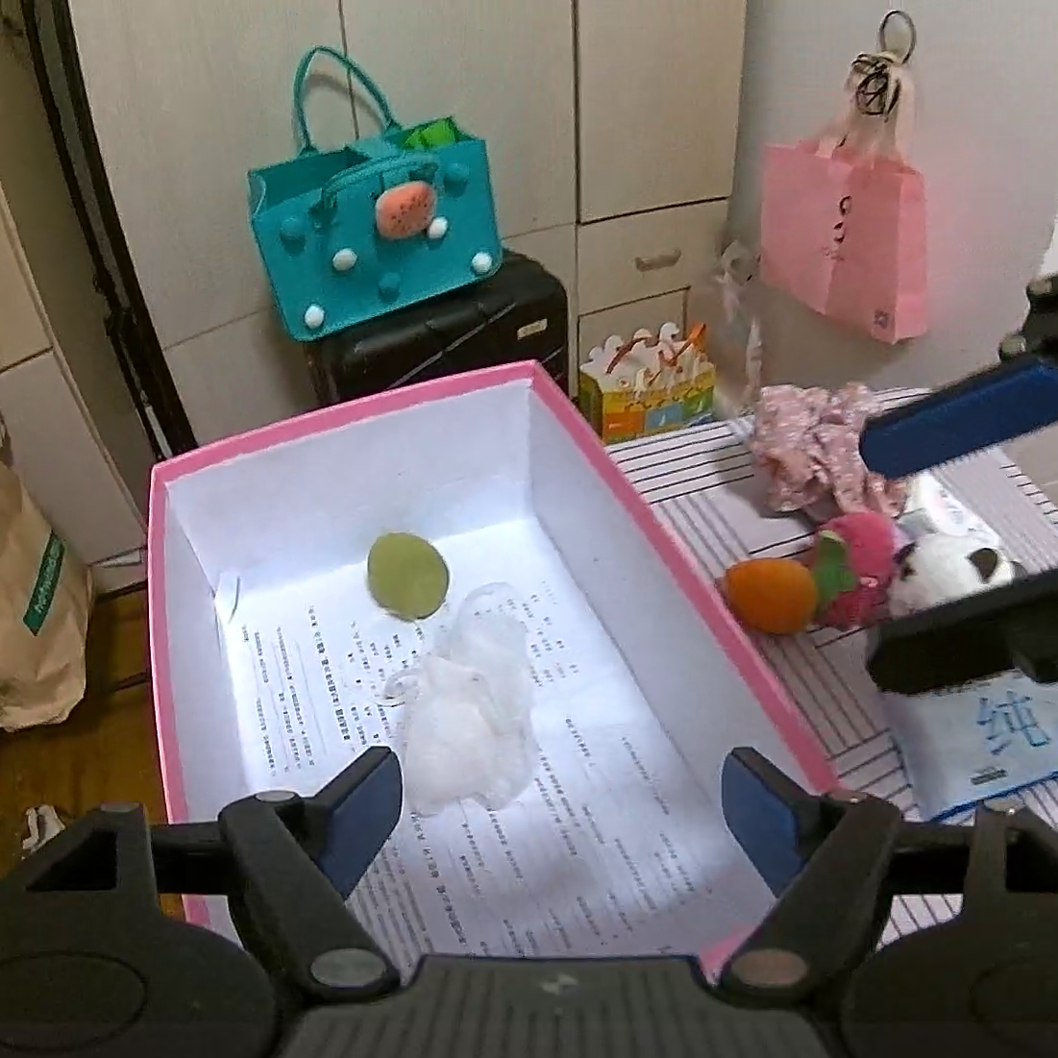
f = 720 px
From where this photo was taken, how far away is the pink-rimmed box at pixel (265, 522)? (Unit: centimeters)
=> 35.8 centimeters.
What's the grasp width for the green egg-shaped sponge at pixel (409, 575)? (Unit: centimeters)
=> 4.3 centimeters.
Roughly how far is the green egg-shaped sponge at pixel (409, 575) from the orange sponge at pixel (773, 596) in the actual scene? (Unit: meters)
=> 0.190 meters.
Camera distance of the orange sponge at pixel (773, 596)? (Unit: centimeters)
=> 36.6 centimeters.
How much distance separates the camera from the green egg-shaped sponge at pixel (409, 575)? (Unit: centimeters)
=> 36.9 centimeters.
